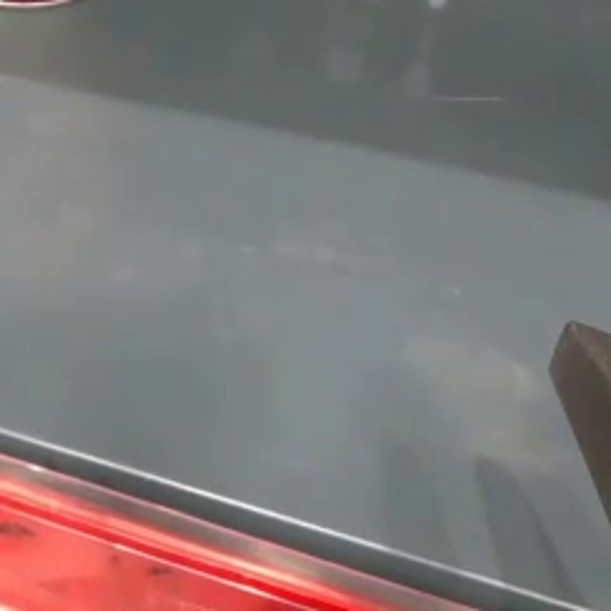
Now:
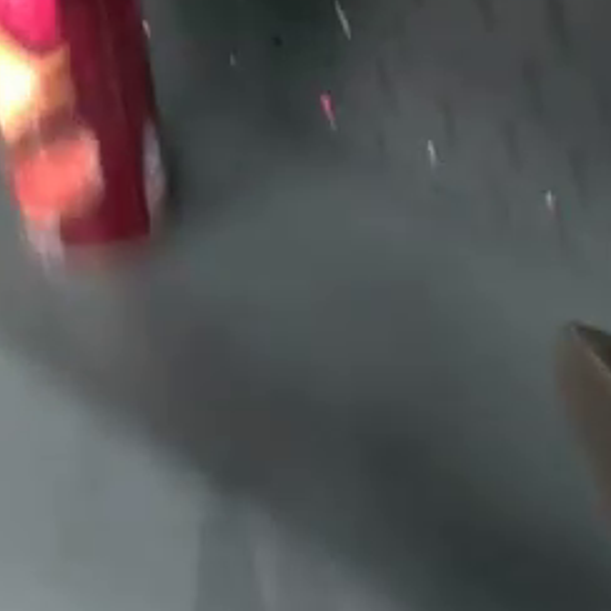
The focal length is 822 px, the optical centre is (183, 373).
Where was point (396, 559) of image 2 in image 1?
[406, 142]
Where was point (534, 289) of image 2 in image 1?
out of view
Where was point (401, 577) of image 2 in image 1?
[417, 151]
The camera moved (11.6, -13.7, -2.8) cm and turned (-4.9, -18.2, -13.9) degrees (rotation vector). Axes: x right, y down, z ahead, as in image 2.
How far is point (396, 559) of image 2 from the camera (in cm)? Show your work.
Same point in image 1: (406, 142)
Lens distortion: small
Corrected for the turn = (406, 142) rotated by (4.9, 18.2, 13.9) degrees = (807, 126)
Disparity in y = 126 - 559 = -433 px
Pixels from centre = 126 - 373 = -247 px
Depth = (focal length * move down - pixels from centre * move ahead) / disparity = (822 * (-13.7) - (-247) * (-2.8)) / (-433) = (-11261.4 - 691.6) / (-433) = -11953 / (-433) = 27.6 cm
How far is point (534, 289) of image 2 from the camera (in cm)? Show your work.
Same point in image 1: out of view, so can't triangulate
Depth by eye: about 33.1 cm
